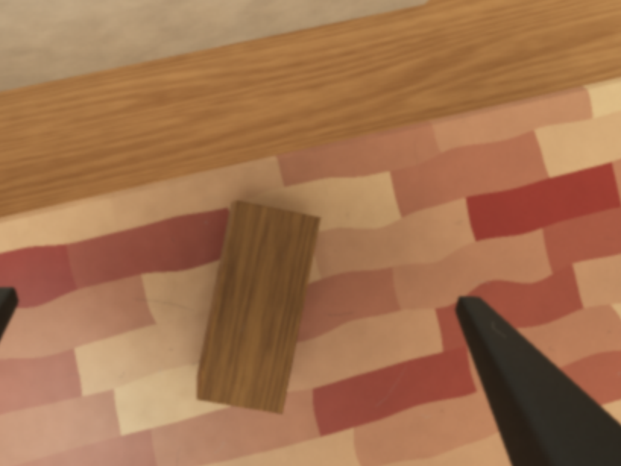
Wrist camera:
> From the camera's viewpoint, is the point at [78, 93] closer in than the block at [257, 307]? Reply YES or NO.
NO.
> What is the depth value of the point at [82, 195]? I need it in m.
0.749 m.
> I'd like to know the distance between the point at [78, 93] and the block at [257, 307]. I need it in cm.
69.1 cm.
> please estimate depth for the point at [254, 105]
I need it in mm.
799 mm.
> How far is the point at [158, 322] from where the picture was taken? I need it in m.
0.192 m.
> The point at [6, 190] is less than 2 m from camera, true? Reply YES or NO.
YES.
